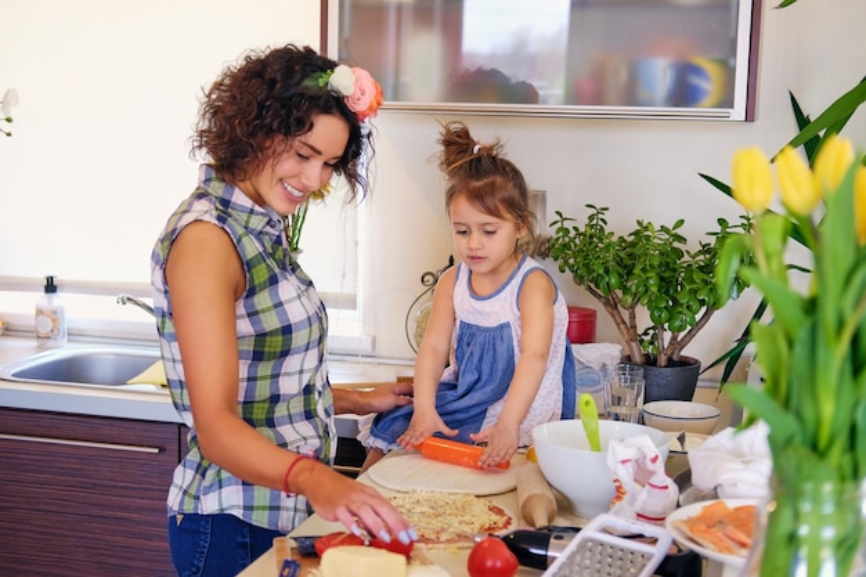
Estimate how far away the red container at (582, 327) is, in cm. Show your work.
Edge pixels: (582, 306), (582, 343)
Physical size ≈ 8.8 cm
Apparent size = 343 - 306 = 37 px
Focal length ≈ 1040 px
Depth = focal length × physical size / apparent size = 1040 × 8.8 / 37 = 247.4 cm
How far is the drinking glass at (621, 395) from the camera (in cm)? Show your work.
Edge pixels: (624, 369), (624, 421)
Physical size ≈ 9.4 cm
Apparent size = 421 - 369 = 52 px
Depth = focal length × physical size / apparent size = 1040 × 9.4 / 52 = 188.0 cm
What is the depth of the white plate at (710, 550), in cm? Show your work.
Edge pixels: (664, 524), (757, 501)
Physical size ≈ 10.6 cm
Apparent size = √((757 - 664)² + (524 - 501)²) = 96 px
Depth = focal length × physical size / apparent size = 1040 × 10.6 / 96 = 114.8 cm
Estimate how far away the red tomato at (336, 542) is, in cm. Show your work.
Edge pixels: (315, 550), (361, 537)
Physical size ≈ 5.5 cm
Apparent size = √((361 - 315)² + (550 - 537)²) = 48 px
Depth = focal length × physical size / apparent size = 1040 × 5.5 / 48 = 119.2 cm
